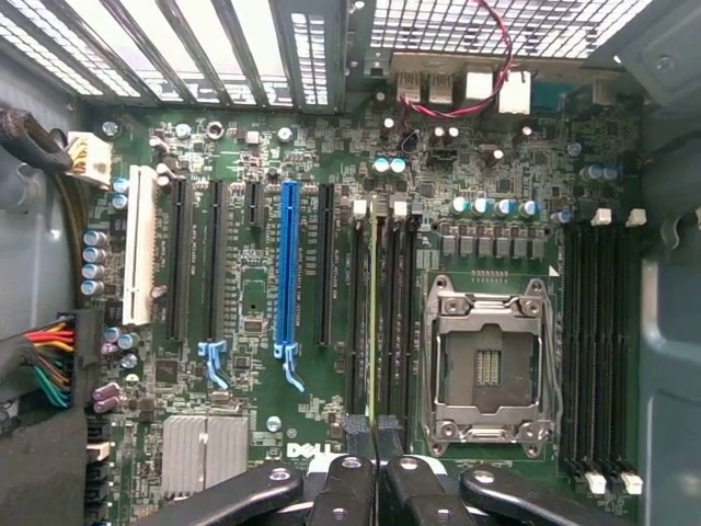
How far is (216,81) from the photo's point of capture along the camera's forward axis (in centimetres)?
21.7

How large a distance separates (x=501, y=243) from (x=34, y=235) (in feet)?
0.806

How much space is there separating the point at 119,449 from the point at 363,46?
25.3 cm

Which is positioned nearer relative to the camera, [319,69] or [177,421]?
[319,69]

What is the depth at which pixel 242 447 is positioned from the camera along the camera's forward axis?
237mm

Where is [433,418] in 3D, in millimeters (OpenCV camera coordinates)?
(47, 85, 244)

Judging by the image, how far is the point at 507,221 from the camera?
252 mm

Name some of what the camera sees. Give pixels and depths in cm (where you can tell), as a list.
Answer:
- ram [371,318]
- board [251,297]: 24.6 cm
- empty socket [487,362]: 24.7 cm

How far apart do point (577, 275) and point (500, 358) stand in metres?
0.068

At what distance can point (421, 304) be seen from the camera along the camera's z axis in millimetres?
247

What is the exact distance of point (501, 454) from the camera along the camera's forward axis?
24.7cm

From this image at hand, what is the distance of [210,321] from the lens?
239 mm

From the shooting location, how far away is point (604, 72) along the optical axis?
22.9cm

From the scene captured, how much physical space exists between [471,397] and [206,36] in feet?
0.733

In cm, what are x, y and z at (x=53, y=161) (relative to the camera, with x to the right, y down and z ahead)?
(-13.5, -4.9, 19.5)

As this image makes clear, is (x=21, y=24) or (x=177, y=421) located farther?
(x=177, y=421)

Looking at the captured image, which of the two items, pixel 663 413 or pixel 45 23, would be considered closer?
pixel 45 23

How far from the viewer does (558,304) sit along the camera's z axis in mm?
252
